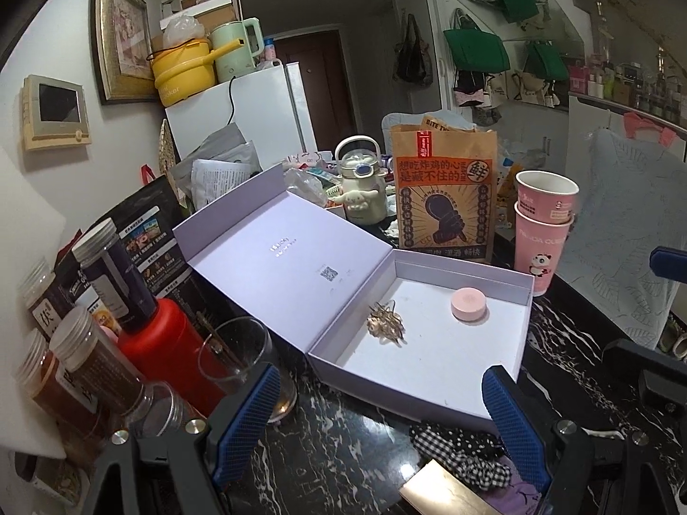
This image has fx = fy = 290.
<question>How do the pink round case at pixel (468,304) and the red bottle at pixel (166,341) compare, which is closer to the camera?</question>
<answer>the red bottle</answer>
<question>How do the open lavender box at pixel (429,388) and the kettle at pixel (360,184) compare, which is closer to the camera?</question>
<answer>the open lavender box</answer>
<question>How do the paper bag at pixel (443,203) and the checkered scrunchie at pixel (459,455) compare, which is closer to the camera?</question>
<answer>the checkered scrunchie</answer>
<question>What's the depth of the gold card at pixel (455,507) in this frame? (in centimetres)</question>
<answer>18.6 cm</answer>
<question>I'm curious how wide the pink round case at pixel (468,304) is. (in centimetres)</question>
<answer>5.1 cm</answer>
